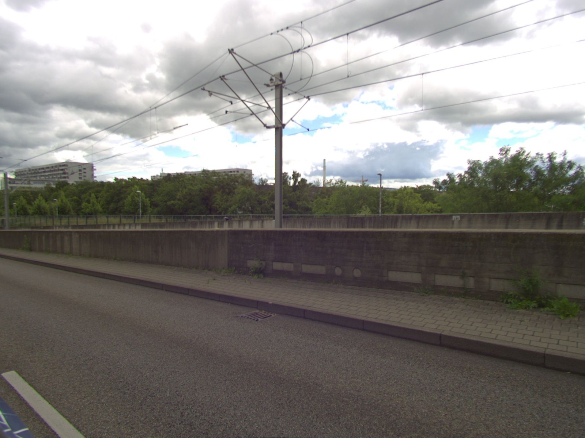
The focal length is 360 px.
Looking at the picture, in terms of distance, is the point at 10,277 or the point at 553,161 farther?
the point at 553,161

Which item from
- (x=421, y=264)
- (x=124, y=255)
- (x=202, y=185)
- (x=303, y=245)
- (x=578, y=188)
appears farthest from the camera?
(x=202, y=185)

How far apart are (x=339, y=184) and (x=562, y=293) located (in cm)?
4242

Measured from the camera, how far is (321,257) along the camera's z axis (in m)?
7.33

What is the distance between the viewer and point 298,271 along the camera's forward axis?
7669 millimetres

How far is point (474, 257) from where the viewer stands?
5.66 metres

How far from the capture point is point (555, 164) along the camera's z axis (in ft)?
72.1

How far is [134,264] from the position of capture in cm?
1167

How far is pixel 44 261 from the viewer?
548 inches

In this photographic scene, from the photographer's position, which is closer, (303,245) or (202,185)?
(303,245)

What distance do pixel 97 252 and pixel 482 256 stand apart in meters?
12.9

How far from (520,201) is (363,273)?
19.2 metres

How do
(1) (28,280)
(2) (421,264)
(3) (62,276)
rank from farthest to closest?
1. (3) (62,276)
2. (1) (28,280)
3. (2) (421,264)

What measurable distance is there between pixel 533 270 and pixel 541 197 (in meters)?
23.0

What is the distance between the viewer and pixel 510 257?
538cm

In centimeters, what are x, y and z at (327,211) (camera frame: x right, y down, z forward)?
(433, -85, 4533)

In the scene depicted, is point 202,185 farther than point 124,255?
Yes

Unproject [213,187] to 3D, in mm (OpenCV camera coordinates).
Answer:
(-16896, -6422, 76919)

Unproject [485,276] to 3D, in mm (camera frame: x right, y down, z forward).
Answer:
(2879, 844, 5565)

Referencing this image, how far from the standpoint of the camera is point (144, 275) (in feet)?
30.7

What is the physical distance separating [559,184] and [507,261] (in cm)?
2016

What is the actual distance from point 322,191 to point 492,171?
2214 inches

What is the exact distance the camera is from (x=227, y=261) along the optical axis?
29.4 feet
